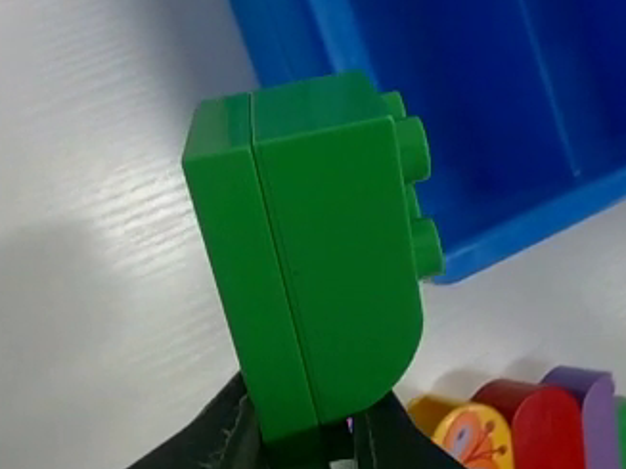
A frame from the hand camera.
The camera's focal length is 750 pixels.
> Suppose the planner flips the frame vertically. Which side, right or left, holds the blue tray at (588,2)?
Right.
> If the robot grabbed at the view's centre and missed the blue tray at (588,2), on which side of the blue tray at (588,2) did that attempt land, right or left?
Left.
